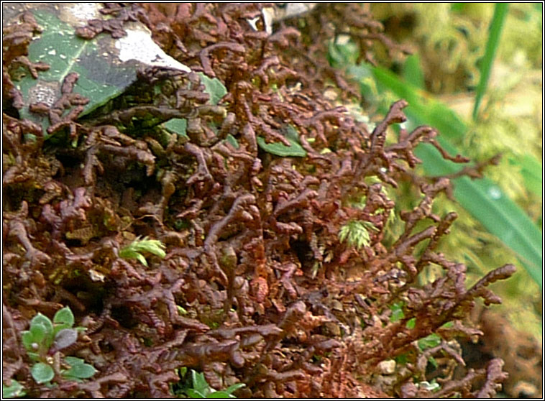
**Estimate the real-world distance between the green grass blade @ <490, 53> and the green plant sprout @ <52, 343>. A rough figure will do. Write numbers in words.**
Three inches.

**Along the viewing direction, how far away is the green grass blade @ <490, 53>? A rough figure will do. Write numbers in words.**
Six inches.

**How far is the green plant sprout @ <52, 343> from me, looking through this camera? A rough figure will do. Write numbers in words.**
Three inches.

